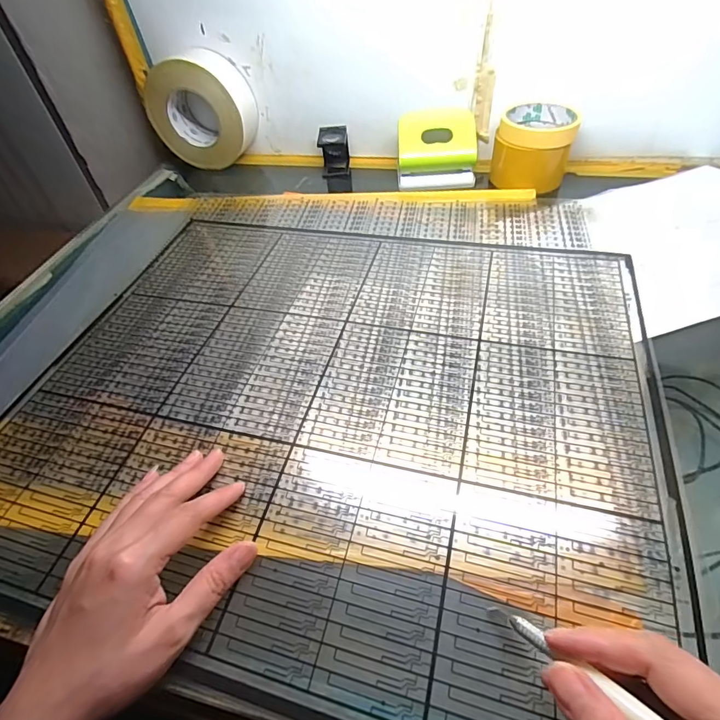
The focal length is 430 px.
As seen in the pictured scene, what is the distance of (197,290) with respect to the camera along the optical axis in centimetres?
46.9

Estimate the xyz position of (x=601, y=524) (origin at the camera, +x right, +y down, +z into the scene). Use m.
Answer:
(0.149, 0.102, 0.269)

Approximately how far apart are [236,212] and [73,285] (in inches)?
8.38

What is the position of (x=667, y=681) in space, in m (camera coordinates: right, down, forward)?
(0.122, 0.128, 0.173)

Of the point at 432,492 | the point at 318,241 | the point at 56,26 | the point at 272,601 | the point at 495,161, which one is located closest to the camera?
the point at 272,601

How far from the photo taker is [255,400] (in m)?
0.357

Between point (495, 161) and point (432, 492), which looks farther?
point (495, 161)

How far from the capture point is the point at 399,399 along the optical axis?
1.129ft

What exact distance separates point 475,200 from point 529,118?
137 mm

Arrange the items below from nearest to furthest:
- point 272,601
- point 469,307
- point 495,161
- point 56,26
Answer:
point 272,601
point 469,307
point 495,161
point 56,26

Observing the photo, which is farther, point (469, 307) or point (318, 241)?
point (318, 241)

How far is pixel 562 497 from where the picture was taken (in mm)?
281

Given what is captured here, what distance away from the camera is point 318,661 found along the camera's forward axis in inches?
9.28

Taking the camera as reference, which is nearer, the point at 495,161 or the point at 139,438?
the point at 139,438

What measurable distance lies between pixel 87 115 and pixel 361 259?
673 millimetres

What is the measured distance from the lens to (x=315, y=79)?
594 millimetres

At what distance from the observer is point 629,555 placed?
256 millimetres

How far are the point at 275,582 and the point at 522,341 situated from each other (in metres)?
0.269

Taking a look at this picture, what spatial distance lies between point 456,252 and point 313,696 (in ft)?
1.323

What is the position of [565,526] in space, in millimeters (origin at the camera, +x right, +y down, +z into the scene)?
(127, 103, 268)

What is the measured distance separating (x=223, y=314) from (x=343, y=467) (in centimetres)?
21.7

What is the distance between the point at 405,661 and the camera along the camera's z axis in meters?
0.232

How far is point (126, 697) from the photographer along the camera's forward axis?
21.9 centimetres
